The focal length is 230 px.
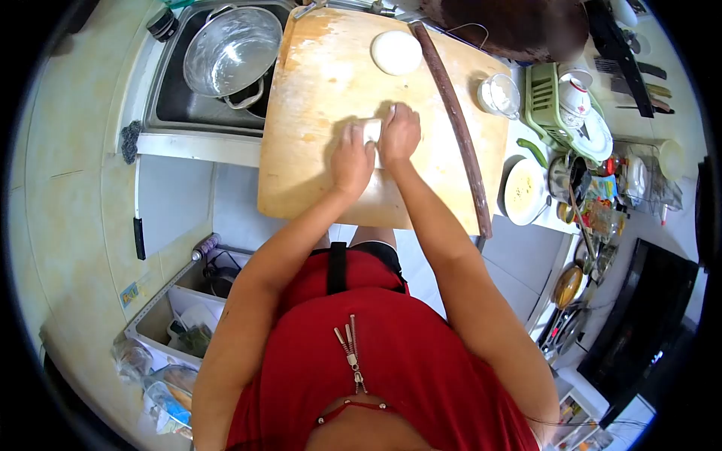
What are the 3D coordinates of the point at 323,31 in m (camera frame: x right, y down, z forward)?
(-0.085, -0.406, 0.391)

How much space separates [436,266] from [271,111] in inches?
17.52

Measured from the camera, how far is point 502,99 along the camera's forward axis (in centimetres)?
46.6

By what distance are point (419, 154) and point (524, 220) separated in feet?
1.47

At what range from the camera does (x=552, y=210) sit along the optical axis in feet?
2.17

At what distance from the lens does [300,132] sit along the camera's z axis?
45.6 cm

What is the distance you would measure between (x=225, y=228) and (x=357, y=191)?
1.14 m

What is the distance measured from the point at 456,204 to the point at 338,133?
1.116 feet

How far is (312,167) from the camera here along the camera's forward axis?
18.89 inches

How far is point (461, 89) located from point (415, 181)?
0.991 feet

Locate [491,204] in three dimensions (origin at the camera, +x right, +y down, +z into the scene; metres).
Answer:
(0.363, -0.025, 0.574)

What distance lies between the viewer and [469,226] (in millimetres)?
580

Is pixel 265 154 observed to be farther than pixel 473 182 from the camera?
No

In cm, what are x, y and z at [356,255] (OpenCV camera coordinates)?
(-1.0, 8.4, 45.5)

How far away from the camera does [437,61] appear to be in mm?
423

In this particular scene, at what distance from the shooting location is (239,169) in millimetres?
1140

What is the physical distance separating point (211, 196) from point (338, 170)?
1.07 meters

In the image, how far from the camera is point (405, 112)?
405 mm

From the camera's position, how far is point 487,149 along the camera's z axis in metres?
0.53
